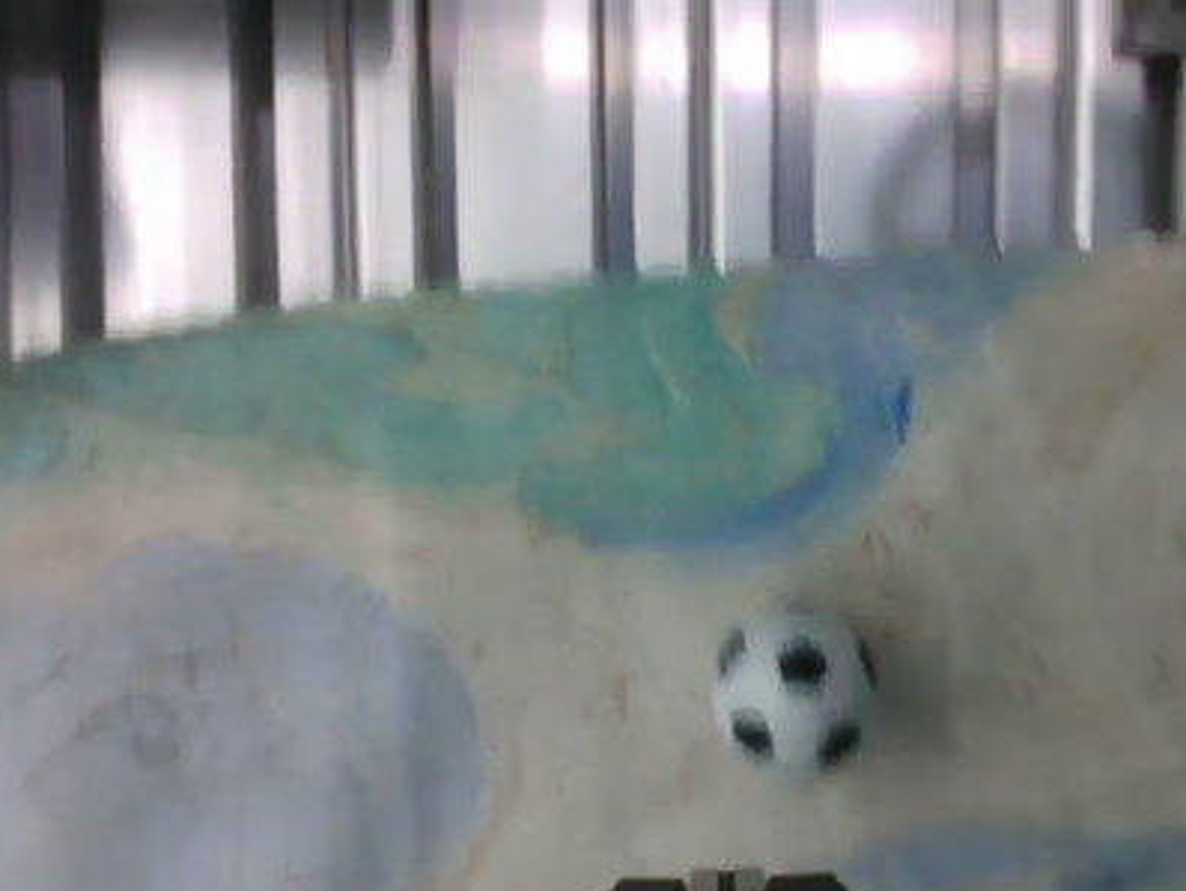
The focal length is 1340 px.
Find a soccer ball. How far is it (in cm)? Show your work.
Position in the image: (791, 695)
Endpoints: (713, 697), (874, 697)
Span in the image = 874 − 713 = 161 px
Real span ≈ 3.2 cm
Distance = focal length × real span / span in the image = 1340 × 3.2 / 161 = 26.6 cm
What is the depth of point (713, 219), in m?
0.28
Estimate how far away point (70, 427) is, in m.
0.29
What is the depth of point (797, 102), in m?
0.28
